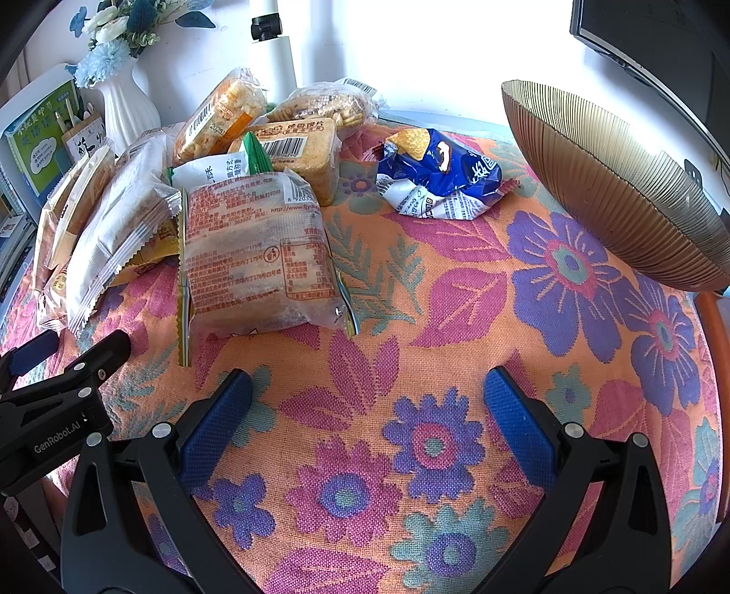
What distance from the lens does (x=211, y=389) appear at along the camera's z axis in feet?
0.292

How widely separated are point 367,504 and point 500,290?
97 mm

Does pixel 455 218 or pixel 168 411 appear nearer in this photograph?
pixel 168 411

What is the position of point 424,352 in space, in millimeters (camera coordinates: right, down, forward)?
(20, 20, 97)

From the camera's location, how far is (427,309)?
0.354 feet

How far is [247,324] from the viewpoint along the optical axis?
0.311 ft

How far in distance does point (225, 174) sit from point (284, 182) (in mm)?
37

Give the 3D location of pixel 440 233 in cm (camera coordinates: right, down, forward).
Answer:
(3.6, -3.1, 13.4)

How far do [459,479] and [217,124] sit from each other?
7.80 inches

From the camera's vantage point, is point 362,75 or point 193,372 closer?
point 193,372

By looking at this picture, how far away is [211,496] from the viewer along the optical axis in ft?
0.214

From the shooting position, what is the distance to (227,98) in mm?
115

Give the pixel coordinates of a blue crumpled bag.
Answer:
(437,178)

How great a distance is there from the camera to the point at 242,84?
114 millimetres

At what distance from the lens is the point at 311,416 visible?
8.4 cm

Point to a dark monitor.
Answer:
(639,32)

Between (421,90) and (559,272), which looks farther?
(421,90)

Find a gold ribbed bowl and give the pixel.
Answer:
(615,192)

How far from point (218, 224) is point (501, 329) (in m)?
0.113

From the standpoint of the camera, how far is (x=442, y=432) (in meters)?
0.080
